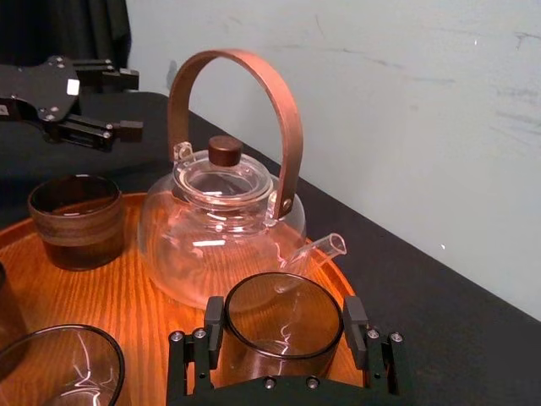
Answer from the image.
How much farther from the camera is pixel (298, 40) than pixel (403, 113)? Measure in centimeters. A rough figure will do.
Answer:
8
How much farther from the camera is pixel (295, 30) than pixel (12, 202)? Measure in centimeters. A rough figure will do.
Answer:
8
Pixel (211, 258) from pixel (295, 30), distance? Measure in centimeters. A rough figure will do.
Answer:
35
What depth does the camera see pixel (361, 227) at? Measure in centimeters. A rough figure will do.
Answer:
40
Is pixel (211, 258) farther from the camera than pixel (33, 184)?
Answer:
no
